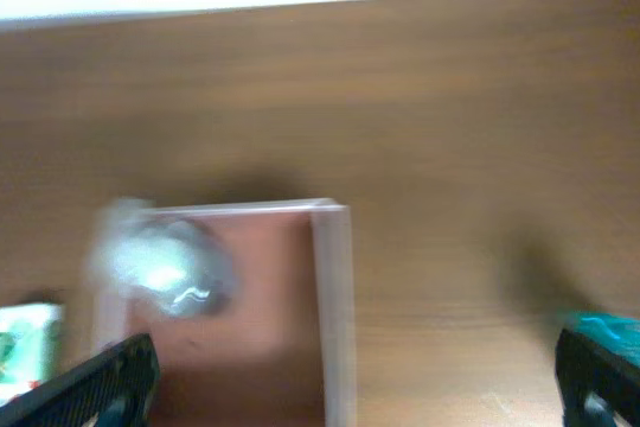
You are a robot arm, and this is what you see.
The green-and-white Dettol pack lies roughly 439 millimetres from the fingertips.
